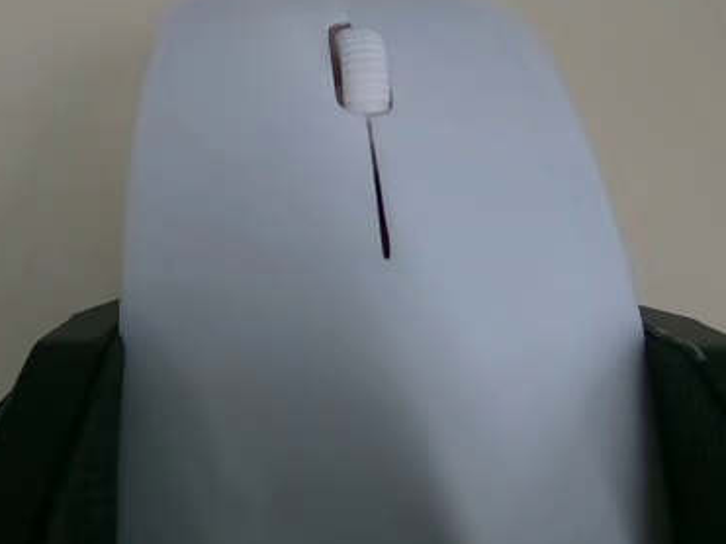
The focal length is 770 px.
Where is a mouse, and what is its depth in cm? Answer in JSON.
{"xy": [388, 498], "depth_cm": 7.0}
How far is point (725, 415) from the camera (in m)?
0.068
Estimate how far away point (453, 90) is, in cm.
9.6
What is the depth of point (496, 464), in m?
0.071
